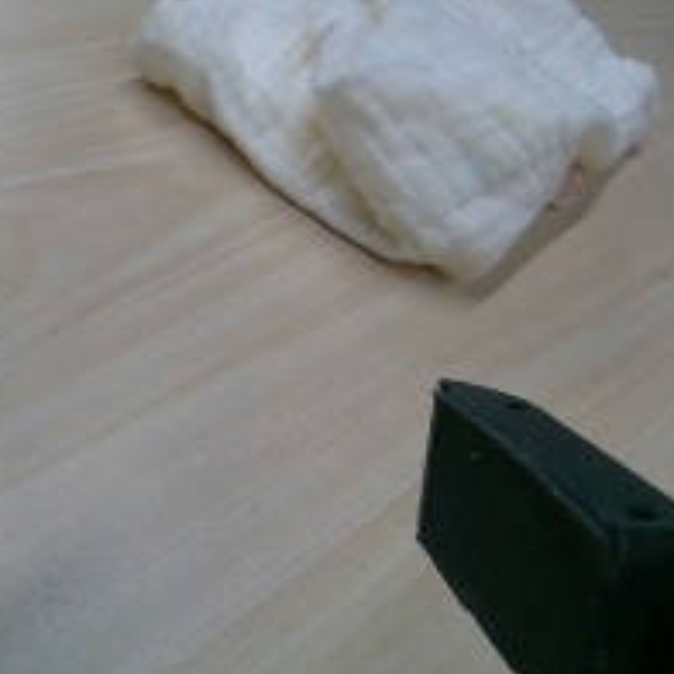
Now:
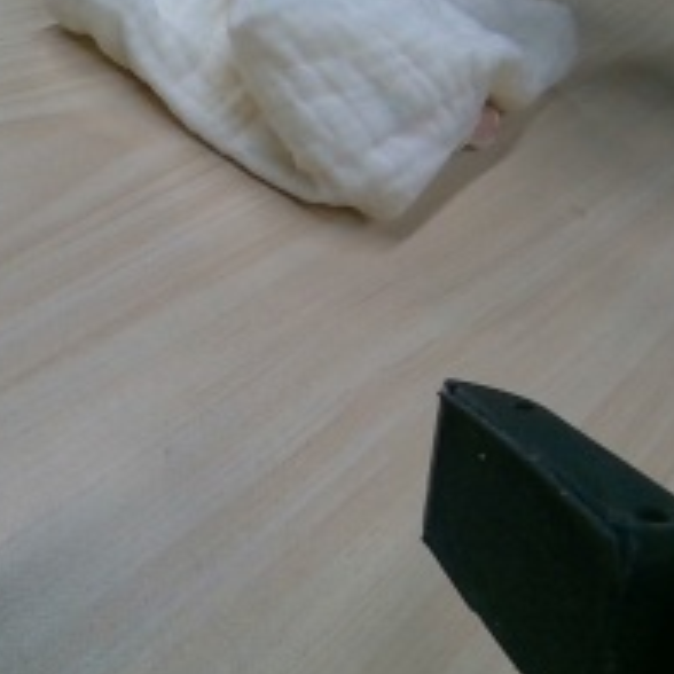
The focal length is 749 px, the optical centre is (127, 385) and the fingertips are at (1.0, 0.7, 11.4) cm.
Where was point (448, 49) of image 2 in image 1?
[538, 113]
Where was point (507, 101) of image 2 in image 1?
[591, 162]
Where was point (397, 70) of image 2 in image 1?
[485, 132]
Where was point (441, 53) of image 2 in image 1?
[531, 116]
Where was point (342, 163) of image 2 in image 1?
[426, 223]
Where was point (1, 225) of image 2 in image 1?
[89, 275]
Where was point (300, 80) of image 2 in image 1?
[387, 141]
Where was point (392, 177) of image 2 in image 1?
[477, 238]
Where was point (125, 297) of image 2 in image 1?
[208, 351]
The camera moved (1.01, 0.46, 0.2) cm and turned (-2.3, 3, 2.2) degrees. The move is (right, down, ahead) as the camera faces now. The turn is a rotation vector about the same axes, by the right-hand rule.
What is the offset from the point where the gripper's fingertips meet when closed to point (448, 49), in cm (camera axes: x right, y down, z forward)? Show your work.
Match in image 1: (538, 113)
Lens distortion: small
Without the rotation = (538, 113) rotated by (2.3, -3, -2.2) degrees = (483, 71)
Shift in x = 483 - 448 = 35 px
Pixels from centre = 483 - 127 = 356 px
Depth = (focal length * move right - pixels from centre * move ahead) / shift = (749 * 1.01 - 356 * 0.2) / 35 = (756.49 - 71.2) / 35 = 685.29 / 35 = 19.6 cm
Right of the camera = (x - centre x) * depth / focal length = (448 - 127) * 19.6 / 749 = 8.4 cm
Down from the camera = (y - centre y) * depth / focal length = (49 - 385) * 19.6 / 749 = -8.8 cm
Offset = (right, down, depth) - fingertips = (8.4, -8.8, 19.6) - (1.0, 0.7, 11.4) = (7.4, -9.5, 8.2) cm
Between the fingers? no
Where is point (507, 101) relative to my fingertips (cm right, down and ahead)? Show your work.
Match in image 1: (591, 162)
Lens distortion: small
Without the rotation = (591, 162) rotated by (2.3, -3, -2.2) degrees = (535, 119)
Shift in x = 535 - 507 = 28 px
Pixels from centre = 535 - 127 = 408 px
Depth = (focal length * move right - pixels from centre * move ahead) / shift = (749 * 1.01 - 408 * 0.2) / 28 = (756.49 - 81.6) / 28 = 674.89 / 28 = 24.1 cm
Right of the camera = (x - centre x) * depth / focal length = (507 - 127) * 24.1 / 749 = 12.2 cm
Down from the camera = (y - centre y) * depth / focal length = (101 - 385) * 24.1 / 749 = -9.1 cm
Offset = (right, down, depth) - fingertips = (12.2, -9.1, 24.1) - (1.0, 0.7, 11.4) = (11.2, -9.8, 12.7) cm
Between the fingers? no
